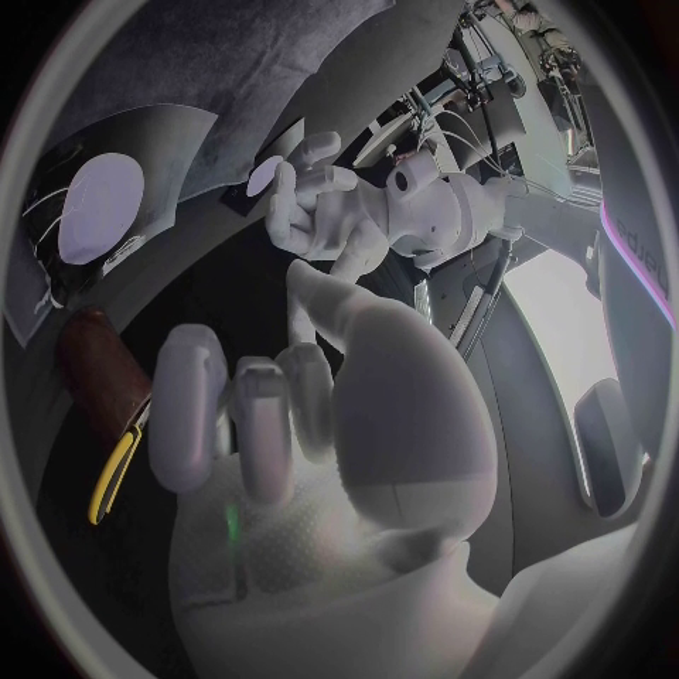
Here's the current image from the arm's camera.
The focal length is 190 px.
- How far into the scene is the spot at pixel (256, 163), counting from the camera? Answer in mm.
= 232
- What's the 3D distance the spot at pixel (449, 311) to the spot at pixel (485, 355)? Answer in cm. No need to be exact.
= 74
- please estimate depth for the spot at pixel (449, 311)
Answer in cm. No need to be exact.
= 204
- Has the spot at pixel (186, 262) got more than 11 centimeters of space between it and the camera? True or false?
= true
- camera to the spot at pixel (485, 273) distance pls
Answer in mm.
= 1811
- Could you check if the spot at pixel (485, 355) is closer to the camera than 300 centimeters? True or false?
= true
